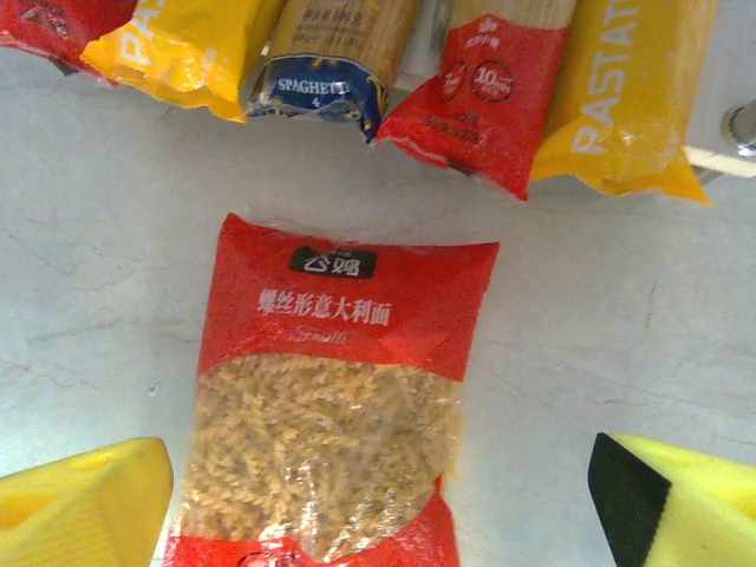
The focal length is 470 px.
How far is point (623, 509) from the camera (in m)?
0.082
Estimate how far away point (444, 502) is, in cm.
25.6
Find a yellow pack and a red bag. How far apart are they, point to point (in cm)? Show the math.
Yellow pack: pixel (623, 103), depth ≈ 21.9 cm
Red bag: pixel (337, 343), depth ≈ 25.2 cm
Offset in the image plane ≈ 18.2 cm
Depth offset = 25.2 - 21.9 = 3.3 cm
Total distance = √(offset in the image plane² + depth offset²) = √(18.2² + 3.3²) = 18.5 cm
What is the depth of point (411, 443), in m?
0.263
